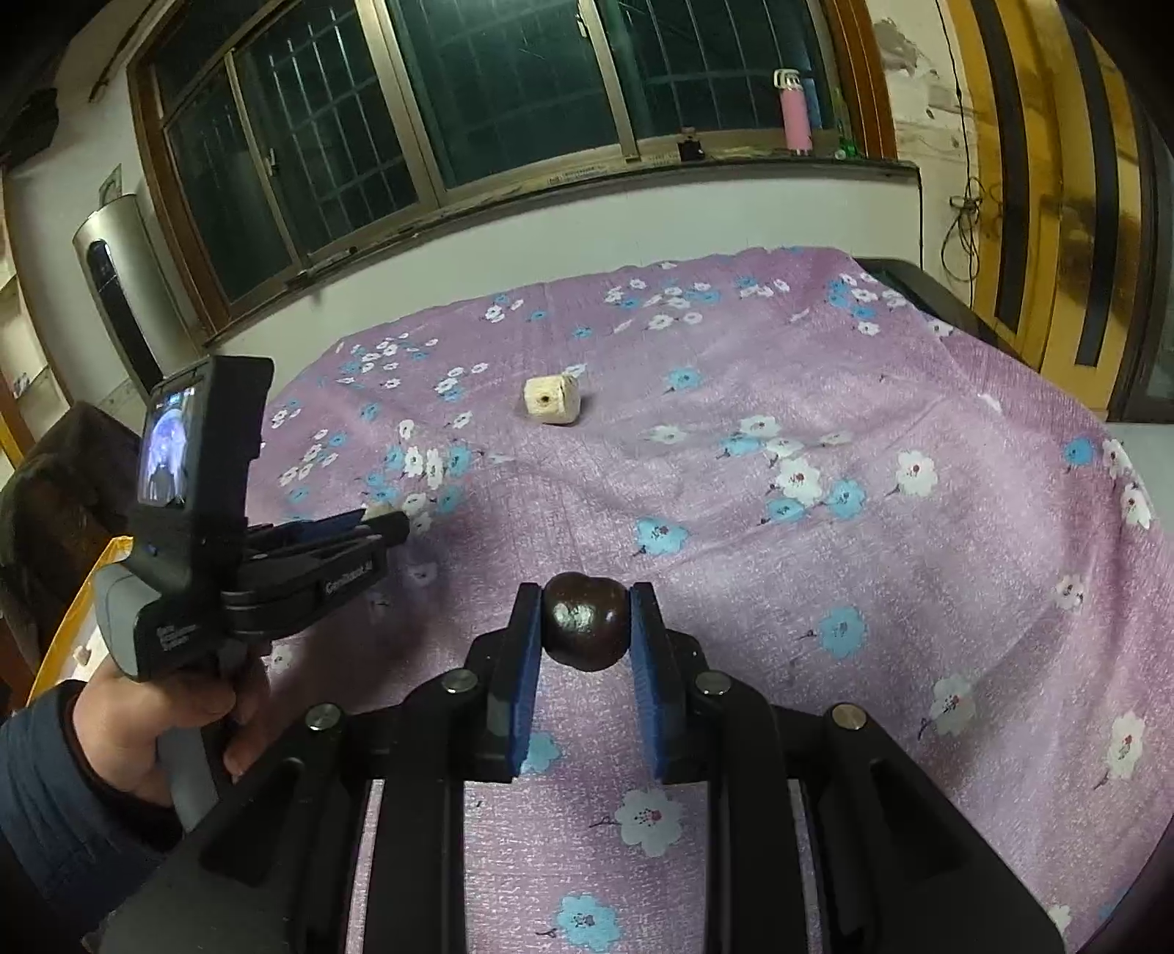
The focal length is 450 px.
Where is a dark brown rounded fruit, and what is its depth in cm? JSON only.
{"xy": [585, 610], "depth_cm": 11.1}
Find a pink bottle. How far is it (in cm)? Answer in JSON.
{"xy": [797, 127], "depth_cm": 74.9}
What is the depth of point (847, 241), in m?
0.919
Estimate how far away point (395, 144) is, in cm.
110.4
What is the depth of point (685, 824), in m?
0.114
